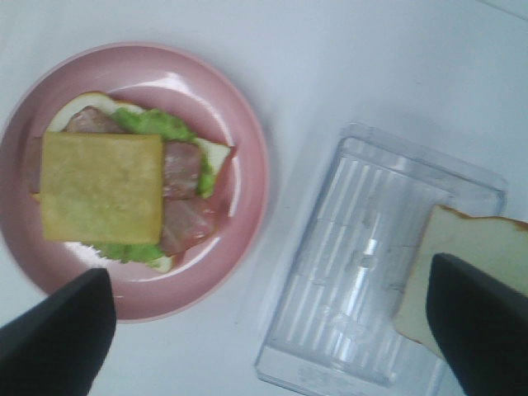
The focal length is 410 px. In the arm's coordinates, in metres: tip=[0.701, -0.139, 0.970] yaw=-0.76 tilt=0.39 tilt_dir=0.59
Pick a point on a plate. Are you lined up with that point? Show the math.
Plate: at (151, 76)
Going straight down, the gripper lands at: (233, 226)
Gap right in the picture ≈ -0.066 m
Gap up in the picture ≈ 0.119 m
Picture right, in the arm's axes = (cos(yaw), sin(yaw)) = (cos(-0.76), sin(-0.76)) = (0.725, -0.689)
Picture up, in the arm's axes = (-sin(yaw), cos(yaw)) = (0.689, 0.725)
Move = gap right × picture right + gap up × picture up = -0.066 × (0.725, -0.689) + 0.119 × (0.689, 0.725) = (0.034, 0.132) m
New position = tip + move = (0.701, -0.139) + (0.034, 0.132) = (0.735, -0.007) m
Distance to move = √(0.034² + 0.132²) = 0.136 m
Lined up (within 0.02 m)? 0.136 ≥ 0.02, so no
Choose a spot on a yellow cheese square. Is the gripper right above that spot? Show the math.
Yellow cheese square: at (101, 181)
Going straight down, the gripper lands at: (233, 226)
Gap right in the picture ≈ -0.097 m
Gap up in the picture ≈ 0.034 m
Picture right, in the arm's axes = (cos(yaw), sin(yaw)) = (cos(-0.76), sin(-0.76)) = (0.725, -0.689)
Picture up, in the arm's axes = (-sin(yaw), cos(yaw)) = (0.689, 0.725)
Move = gap right × picture right + gap up × picture up = -0.097 × (0.725, -0.689) + 0.034 × (0.689, 0.725) = (-0.047, 0.091) m
New position = tip + move = (0.701, -0.139) + (-0.047, 0.091) = (0.654, -0.048) m
Distance to move = √((-0.047)² + 0.091²) = 0.102 m
Lined up (within 0.02 m)? 0.102 ≥ 0.02, so no
